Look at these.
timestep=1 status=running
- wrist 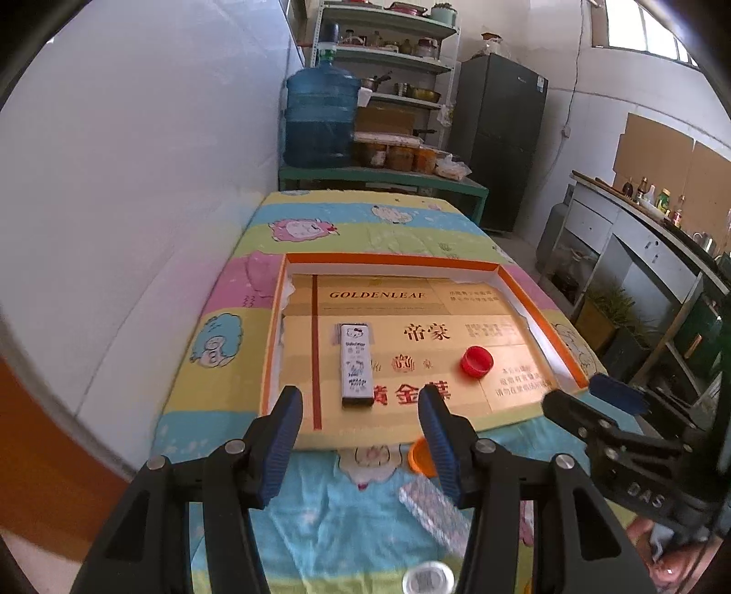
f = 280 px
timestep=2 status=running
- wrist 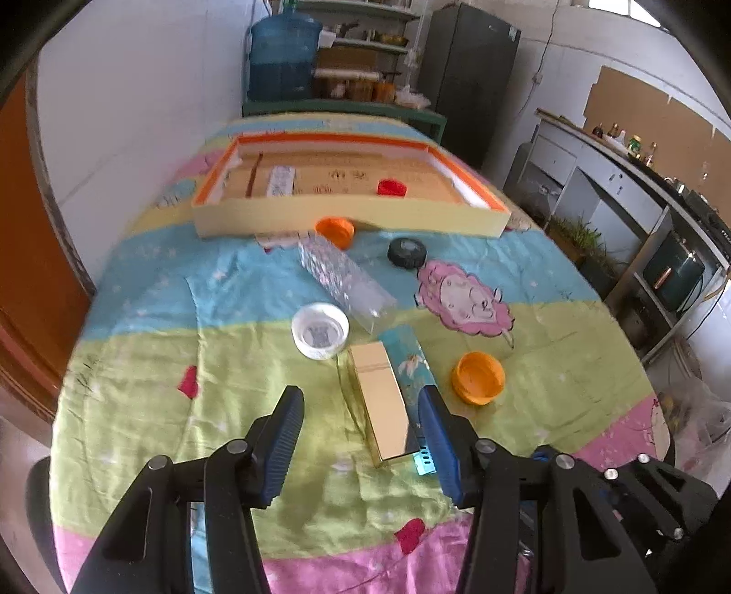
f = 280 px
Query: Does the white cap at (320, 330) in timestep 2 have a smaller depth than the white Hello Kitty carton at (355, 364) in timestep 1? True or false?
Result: True
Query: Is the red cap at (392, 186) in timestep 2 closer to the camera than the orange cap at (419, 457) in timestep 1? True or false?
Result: False
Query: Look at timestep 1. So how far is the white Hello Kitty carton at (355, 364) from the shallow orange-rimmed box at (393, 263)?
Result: About 6.6 in
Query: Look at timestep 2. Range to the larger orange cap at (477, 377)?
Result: About 5.9 in
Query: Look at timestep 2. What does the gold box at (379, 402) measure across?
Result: About 0.7 in
